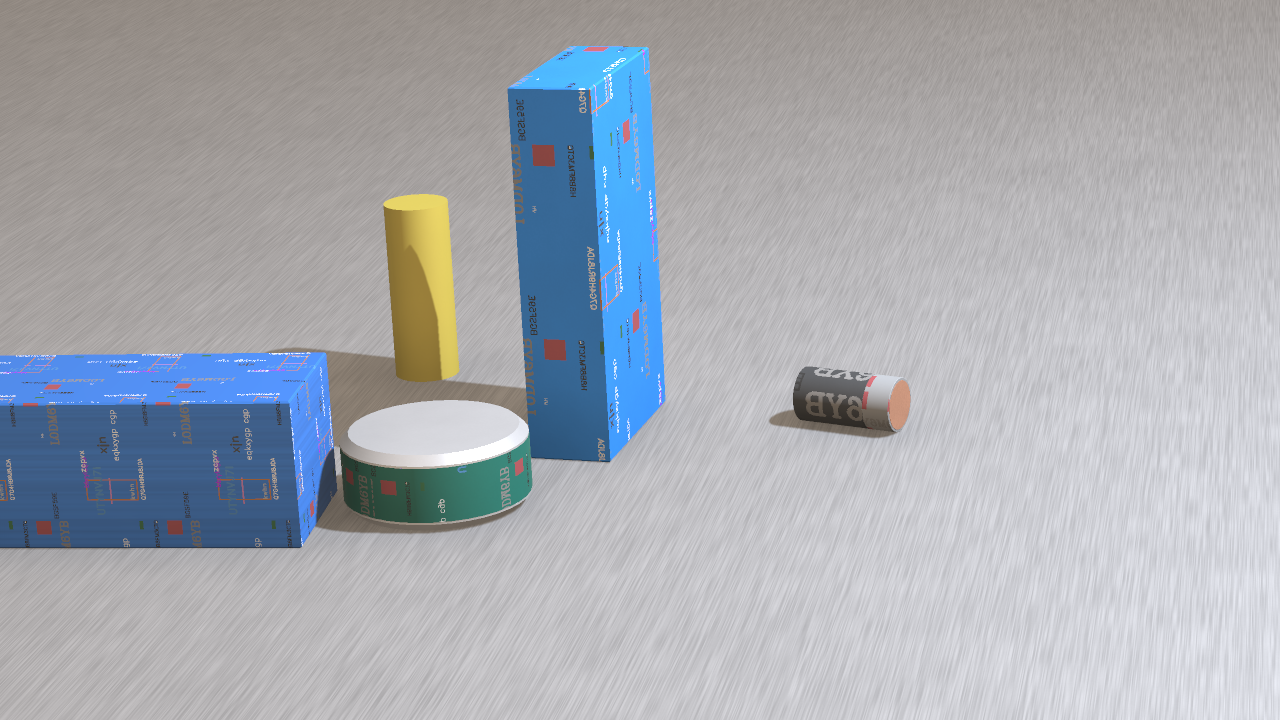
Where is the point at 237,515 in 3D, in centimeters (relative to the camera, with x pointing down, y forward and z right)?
(6.8, 134.0, -17.5)

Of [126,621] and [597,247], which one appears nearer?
[126,621]

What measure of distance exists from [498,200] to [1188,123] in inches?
18.23

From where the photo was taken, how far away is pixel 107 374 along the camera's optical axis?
1372 mm

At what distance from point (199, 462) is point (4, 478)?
3.49 inches

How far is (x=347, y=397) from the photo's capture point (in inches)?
60.80

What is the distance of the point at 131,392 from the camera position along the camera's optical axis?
1345mm

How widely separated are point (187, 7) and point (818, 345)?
114.9 centimetres

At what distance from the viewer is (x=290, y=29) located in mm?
2481

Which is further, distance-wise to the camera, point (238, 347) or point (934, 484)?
point (238, 347)

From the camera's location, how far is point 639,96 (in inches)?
57.06

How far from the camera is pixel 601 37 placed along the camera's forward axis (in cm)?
238.9

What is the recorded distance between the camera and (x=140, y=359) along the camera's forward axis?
4.566 feet

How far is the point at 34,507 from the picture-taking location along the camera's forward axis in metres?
1.351

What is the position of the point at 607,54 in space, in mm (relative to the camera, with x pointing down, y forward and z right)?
(-143, 1447, -15)

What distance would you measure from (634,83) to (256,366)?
0.224 m

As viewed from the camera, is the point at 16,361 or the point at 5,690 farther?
the point at 16,361
